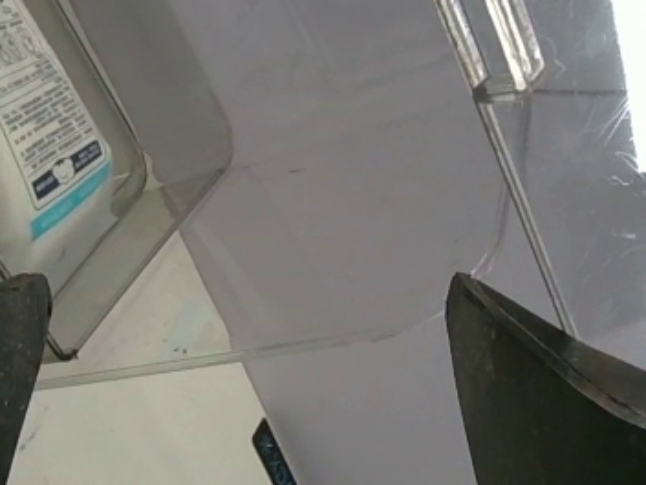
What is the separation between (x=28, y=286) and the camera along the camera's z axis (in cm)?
13.9

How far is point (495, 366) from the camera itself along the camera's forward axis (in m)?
0.122

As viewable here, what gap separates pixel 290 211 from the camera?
312mm

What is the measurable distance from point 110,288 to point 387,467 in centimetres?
43.1

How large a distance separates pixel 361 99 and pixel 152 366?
0.163 metres

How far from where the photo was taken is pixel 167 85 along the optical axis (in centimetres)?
38.6

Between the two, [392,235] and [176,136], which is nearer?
[392,235]

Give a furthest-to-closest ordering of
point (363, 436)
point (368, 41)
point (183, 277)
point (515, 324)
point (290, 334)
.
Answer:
point (363, 436)
point (368, 41)
point (183, 277)
point (290, 334)
point (515, 324)

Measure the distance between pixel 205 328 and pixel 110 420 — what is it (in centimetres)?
28.0

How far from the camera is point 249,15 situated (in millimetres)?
344

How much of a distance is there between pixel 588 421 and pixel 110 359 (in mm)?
214

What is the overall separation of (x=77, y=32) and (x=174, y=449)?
0.323 metres

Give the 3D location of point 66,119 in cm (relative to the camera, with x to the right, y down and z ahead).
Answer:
(-11.1, -5.3, 30.1)

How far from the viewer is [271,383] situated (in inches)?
26.10

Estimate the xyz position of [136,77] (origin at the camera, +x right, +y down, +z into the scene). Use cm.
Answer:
(-10.4, -9.2, 38.9)

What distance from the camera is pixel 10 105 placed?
0.271 m

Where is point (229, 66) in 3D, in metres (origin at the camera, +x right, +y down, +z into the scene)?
(-0.048, -0.091, 0.365)

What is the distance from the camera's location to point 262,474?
0.652 metres

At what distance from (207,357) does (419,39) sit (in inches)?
6.57

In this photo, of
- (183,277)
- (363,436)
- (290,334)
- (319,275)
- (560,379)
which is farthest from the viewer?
(363,436)

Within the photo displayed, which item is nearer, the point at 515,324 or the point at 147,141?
the point at 515,324

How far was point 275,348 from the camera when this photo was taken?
22.8 cm
